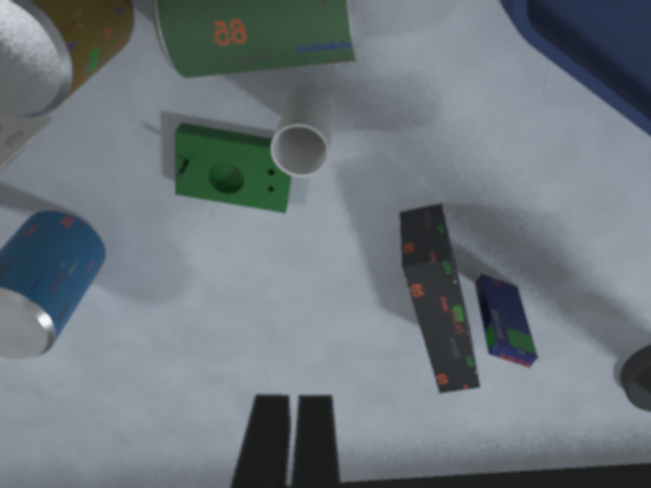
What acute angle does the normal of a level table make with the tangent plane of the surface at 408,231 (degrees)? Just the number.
0

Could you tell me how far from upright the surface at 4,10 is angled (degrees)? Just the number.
90

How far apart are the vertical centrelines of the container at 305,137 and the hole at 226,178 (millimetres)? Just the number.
85

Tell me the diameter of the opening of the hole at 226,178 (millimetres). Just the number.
29

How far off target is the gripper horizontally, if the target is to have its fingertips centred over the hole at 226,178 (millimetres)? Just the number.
163

